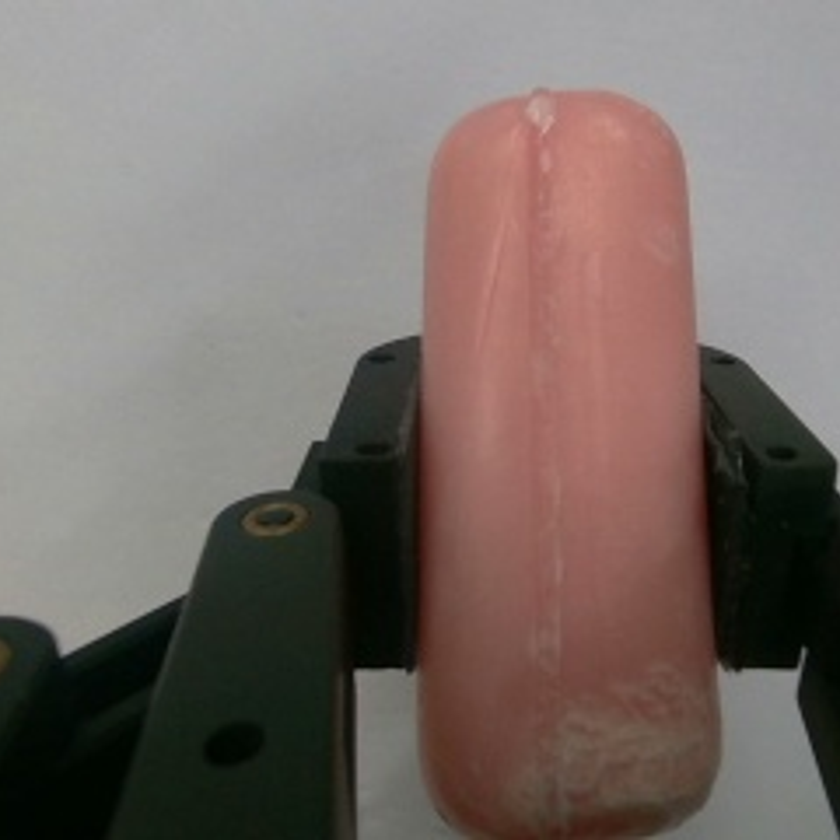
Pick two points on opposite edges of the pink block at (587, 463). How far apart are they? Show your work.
Physical size ≈ 3.1 cm
Edge pixels: (421, 463), (701, 463)
Apparent size = 701 − 421 = 280 px
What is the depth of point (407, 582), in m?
0.08
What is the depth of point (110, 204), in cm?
16.9
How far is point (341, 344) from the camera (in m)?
0.16
